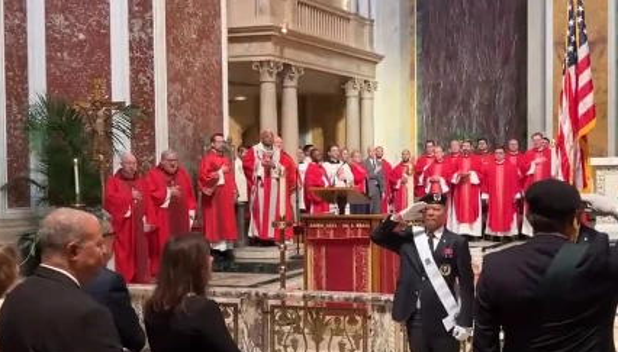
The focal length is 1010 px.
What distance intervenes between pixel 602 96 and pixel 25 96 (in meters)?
9.73

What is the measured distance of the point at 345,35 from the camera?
62.6 ft

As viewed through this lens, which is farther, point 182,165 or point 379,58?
point 379,58

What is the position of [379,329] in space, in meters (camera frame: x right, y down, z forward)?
(0.50, 1.09, 7.11)

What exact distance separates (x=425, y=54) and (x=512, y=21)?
6.11 ft

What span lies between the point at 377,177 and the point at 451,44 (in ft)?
15.8

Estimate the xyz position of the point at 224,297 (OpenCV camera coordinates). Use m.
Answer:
(-0.64, 0.92, 7.60)

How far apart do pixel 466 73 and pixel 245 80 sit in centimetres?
455

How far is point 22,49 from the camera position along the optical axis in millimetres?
12159

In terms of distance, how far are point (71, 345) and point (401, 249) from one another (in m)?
3.37

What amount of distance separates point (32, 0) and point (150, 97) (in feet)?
5.85

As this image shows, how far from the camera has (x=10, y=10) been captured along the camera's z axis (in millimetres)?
12187

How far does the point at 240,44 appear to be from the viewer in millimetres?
16747

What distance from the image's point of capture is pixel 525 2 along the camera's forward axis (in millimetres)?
19471

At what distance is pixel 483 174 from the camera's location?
51.2 ft

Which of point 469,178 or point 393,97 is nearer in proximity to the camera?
point 469,178

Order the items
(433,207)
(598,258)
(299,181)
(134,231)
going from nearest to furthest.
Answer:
(598,258), (433,207), (134,231), (299,181)

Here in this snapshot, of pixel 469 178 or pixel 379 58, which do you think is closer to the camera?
pixel 469 178

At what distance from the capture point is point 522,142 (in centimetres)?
1908

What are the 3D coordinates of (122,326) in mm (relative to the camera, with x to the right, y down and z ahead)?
(-743, 602, 4040)

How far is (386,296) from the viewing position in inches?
280

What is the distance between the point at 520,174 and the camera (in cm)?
1526

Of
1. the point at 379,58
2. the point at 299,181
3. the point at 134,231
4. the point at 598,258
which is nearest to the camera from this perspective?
the point at 598,258
